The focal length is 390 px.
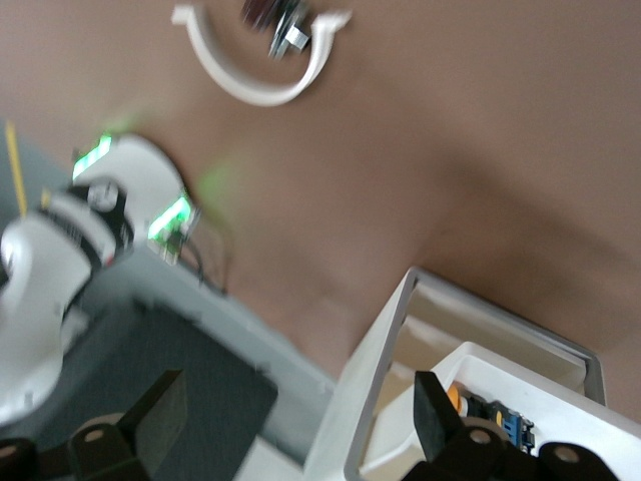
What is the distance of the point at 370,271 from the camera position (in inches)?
23.53

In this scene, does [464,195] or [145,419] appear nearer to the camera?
[145,419]

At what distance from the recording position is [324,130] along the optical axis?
18.29 inches

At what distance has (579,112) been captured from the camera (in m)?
0.343

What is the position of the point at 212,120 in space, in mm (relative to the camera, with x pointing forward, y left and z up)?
(526, 150, 168)

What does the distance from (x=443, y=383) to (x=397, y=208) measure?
26.0 cm

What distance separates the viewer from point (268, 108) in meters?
0.475

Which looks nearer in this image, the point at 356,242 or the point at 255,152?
the point at 255,152

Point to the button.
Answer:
[485, 409]

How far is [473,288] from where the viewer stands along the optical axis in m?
0.536

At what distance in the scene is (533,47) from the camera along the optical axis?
1.068ft

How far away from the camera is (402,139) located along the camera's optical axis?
430 millimetres

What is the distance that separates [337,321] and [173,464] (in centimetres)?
228.6

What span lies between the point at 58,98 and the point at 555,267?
774mm

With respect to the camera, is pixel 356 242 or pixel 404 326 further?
pixel 356 242

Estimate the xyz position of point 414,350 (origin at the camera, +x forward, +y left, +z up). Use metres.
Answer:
(0.503, -0.118, -0.137)

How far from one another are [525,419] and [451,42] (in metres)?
0.332

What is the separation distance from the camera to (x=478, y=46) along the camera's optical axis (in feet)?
1.119
